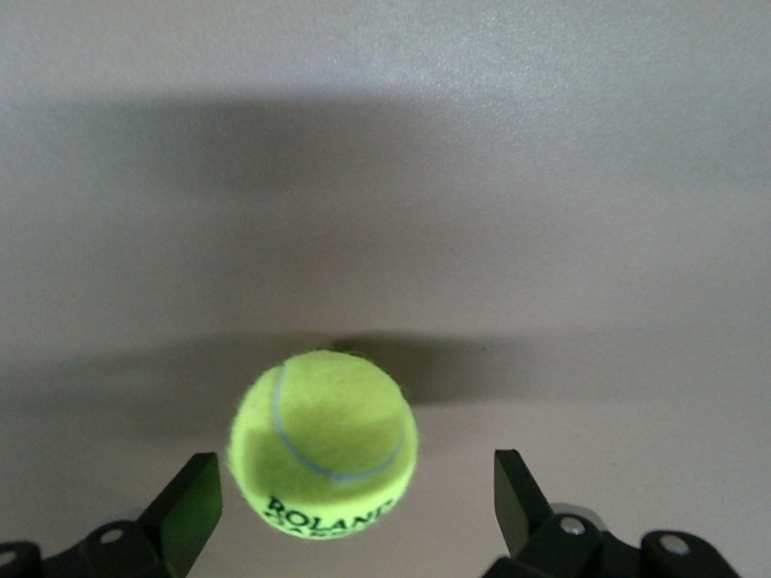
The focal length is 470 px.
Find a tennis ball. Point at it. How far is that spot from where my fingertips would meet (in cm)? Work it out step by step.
Where the fingertips would meet: pixel (357, 460), depth ≈ 16.4 cm
Tennis ball: pixel (322, 452), depth ≈ 14.3 cm
Forward = object depth - fingertip depth = 14.3 - 16.4 = -2.1 cm
Right of the fingertips ≈ -0.9 cm
Down from the fingertips ≈ -1.0 cm
Total distance = √(forward² + right² + down²) = √((-2.1)² + (-0.9)² + (-1.0)²) = 2.5 cm
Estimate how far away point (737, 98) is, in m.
0.162
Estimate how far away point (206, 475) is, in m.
0.139
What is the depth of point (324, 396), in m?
0.150
